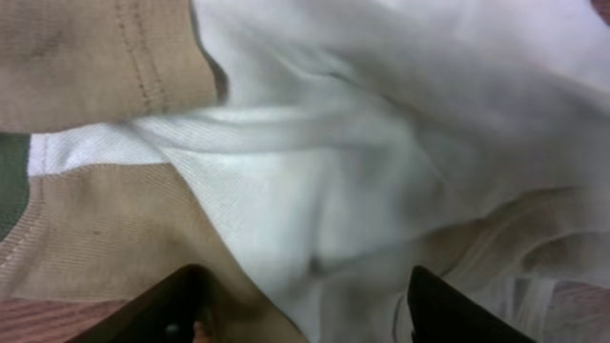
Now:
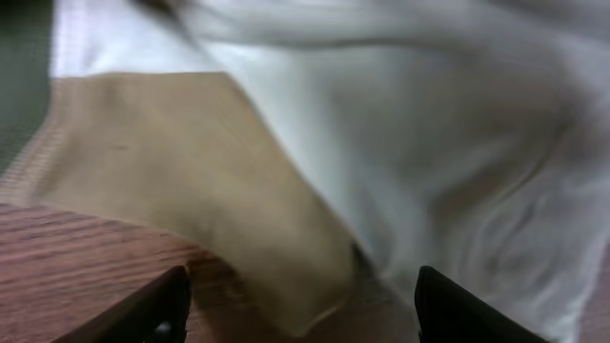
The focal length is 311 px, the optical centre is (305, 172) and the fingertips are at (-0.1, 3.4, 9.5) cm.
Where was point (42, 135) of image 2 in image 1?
[19, 229]
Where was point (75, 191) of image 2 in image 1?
[50, 280]
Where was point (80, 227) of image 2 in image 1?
[57, 315]
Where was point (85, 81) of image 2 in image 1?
[61, 176]
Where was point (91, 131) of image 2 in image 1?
[67, 220]
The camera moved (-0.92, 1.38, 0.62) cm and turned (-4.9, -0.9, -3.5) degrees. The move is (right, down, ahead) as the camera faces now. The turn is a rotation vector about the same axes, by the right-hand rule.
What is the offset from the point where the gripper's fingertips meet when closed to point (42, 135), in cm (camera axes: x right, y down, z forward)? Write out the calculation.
In image 1: (19, 229)
Lens distortion: small
With the camera's turn undone = (19, 229) rotated by (4.9, 0.9, 3.5) degrees = (28, 184)
Parallax in y = 184 - 135 = 49 px
Pixels from centre = 184 - 172 = 12 px
Depth = (focal length · move down - pixels from centre · move ahead) / parallax = (311 · 1.38 - 12 · 0.62) / 49 = (429.18 - 7.44) / 49 = 421.74 / 49 = 8.6 cm
Right of the camera = (x - centre x) · depth / focal length = (42 - 305) · 8.6 / 311 = -7.3 cm
Down from the camera = (y - centre y) · depth / focal length = (135 - 172) · 8.6 / 311 = -1.0 cm
Offset = (right, down, depth) - fingertips = (-7.3, -1.0, 8.6) - (-0.1, 3.4, 9.5) = (-7.2, -4.4, -0.9) cm
Between the fingers? no
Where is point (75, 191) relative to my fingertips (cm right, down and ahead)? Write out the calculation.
In image 1: (50, 280)
Lens distortion: small
With the camera's turn undone = (50, 280) rotated by (4.9, 0.9, 3.5) degrees = (59, 235)
Parallax in y = 235 - 191 = 44 px
Pixels from centre = 235 - 172 = 63 px
Depth = (focal length · move down - pixels from centre · move ahead) / parallax = (311 · 1.38 - 63 · 0.62) / 44 = (429.18 - 39.06) / 44 = 390.12 / 44 = 8.9 cm
Right of the camera = (x - centre x) · depth / focal length = (75 - 305) · 8.9 / 311 = -6.6 cm
Down from the camera = (y - centre y) · depth / focal length = (191 - 172) · 8.9 / 311 = 0.5 cm
Offset = (right, down, depth) - fingertips = (-6.6, 0.5, 8.9) - (-0.1, 3.4, 9.5) = (-6.5, -2.9, -0.6) cm
Between the fingers? no
